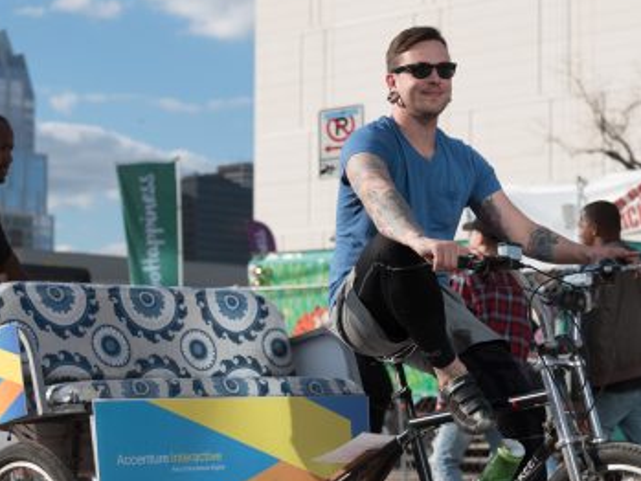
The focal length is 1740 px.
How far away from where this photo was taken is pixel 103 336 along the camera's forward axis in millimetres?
6568

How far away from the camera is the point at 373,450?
219 inches

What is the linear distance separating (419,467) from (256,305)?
164 cm

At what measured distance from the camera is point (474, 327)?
5316 millimetres

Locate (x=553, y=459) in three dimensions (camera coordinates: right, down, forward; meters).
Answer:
(0.71, 0.67, 5.31)

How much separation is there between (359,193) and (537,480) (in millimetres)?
1002

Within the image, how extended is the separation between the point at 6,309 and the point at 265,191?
60.4 meters

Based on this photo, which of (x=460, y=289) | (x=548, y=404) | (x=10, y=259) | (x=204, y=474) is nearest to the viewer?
(x=548, y=404)

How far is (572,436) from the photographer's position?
4904mm

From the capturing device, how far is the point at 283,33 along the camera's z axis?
66.2m

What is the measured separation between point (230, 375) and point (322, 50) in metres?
58.3

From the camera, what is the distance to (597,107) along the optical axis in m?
52.2

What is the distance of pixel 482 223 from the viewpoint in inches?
227

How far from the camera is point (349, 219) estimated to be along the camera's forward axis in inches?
217

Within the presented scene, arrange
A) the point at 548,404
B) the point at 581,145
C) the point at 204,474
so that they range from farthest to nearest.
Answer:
the point at 581,145 > the point at 204,474 > the point at 548,404

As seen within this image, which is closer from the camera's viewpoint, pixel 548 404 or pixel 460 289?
pixel 548 404

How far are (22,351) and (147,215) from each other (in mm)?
21157

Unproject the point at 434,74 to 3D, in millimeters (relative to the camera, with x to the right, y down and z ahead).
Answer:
(357, -521, 5457)

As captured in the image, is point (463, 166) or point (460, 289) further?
point (460, 289)

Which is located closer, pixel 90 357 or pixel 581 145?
pixel 90 357

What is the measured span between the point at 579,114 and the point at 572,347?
5193cm

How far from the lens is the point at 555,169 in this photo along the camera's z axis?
187ft

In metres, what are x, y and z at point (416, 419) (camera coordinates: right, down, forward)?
(0.30, 0.56, 5.48)
